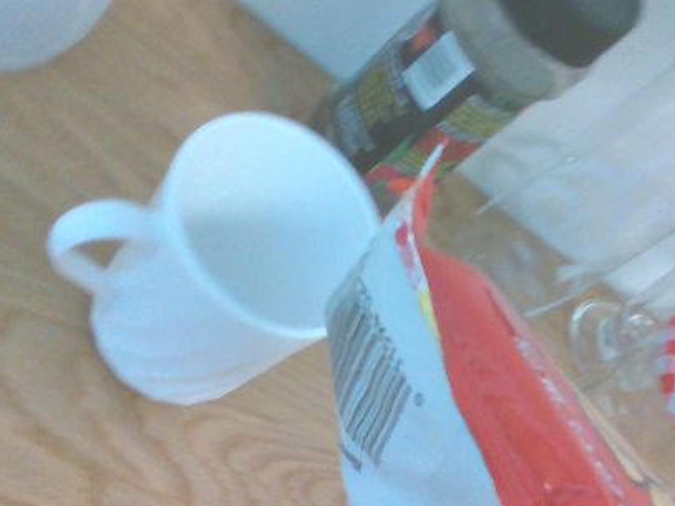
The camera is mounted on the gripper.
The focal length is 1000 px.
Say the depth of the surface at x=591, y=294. about 55.2 cm
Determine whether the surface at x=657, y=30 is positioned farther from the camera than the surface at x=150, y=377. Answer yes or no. yes
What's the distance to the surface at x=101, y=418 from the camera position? about 35.1 cm
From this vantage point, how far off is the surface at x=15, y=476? about 32.7 cm
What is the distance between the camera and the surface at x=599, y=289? about 56.0 cm
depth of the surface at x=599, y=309 about 54.1 cm
